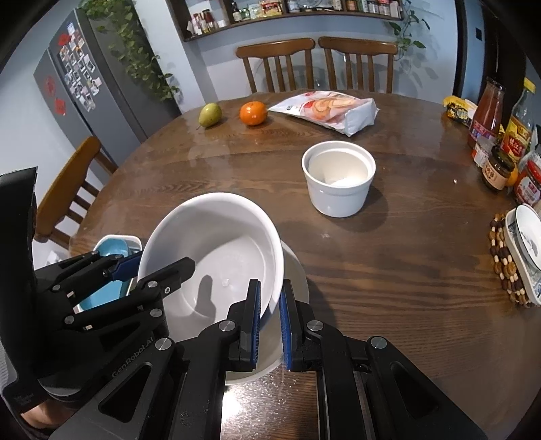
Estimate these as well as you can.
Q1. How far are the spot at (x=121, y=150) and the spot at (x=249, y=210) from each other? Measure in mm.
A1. Approx. 1475 millimeters.

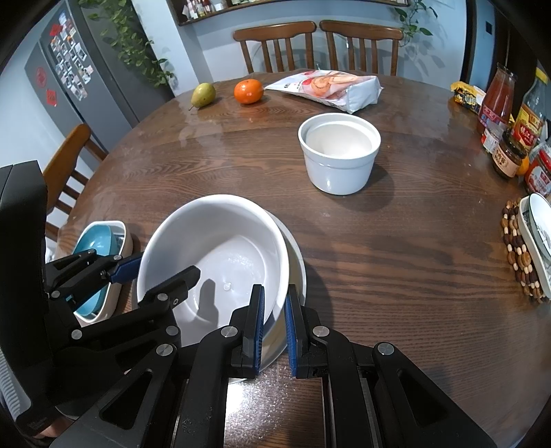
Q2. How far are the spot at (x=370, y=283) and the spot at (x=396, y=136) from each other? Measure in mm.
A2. Approx. 238 millimeters.

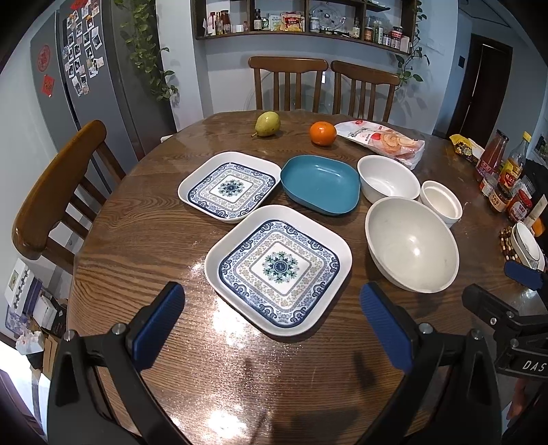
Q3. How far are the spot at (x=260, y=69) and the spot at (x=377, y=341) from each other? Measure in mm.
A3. Approx. 1357 millimeters.

